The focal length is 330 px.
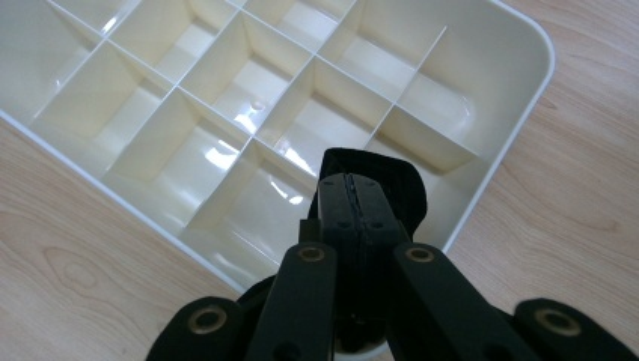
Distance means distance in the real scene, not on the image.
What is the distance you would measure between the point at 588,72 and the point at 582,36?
3.1 centimetres

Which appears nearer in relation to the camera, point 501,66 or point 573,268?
point 501,66

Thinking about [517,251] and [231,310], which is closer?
[231,310]

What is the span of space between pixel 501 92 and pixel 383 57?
3.38 inches

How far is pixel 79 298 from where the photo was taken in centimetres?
22.0

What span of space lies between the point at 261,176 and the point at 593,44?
0.900 feet

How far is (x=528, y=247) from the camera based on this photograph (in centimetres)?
22.4

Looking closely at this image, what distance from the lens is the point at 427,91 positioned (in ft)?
0.79

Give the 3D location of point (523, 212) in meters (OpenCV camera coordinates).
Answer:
(0.145, 0.022, 0.228)

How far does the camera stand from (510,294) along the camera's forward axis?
0.22 m

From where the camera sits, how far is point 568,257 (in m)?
0.22

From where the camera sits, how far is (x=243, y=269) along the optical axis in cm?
18.9

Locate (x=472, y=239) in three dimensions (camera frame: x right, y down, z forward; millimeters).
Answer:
(107, 41, 225)

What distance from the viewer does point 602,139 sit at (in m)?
0.24

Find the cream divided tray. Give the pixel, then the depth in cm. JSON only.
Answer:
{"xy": [519, 113], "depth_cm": 16.6}

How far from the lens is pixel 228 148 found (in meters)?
0.23

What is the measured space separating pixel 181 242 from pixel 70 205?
0.14 metres

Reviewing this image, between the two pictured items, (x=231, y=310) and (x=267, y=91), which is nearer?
(x=231, y=310)
